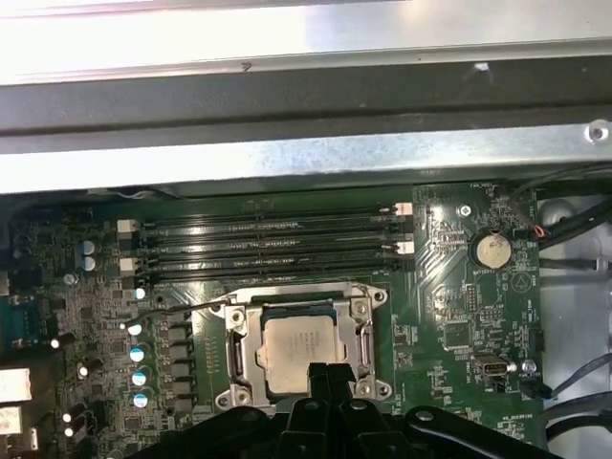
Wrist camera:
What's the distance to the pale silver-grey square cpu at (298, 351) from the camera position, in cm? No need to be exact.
21

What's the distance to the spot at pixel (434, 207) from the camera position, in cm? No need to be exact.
22

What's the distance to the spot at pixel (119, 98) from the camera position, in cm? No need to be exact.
7

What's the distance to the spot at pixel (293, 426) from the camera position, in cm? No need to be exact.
10

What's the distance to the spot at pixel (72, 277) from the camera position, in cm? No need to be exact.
22

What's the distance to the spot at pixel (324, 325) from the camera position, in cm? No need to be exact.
21

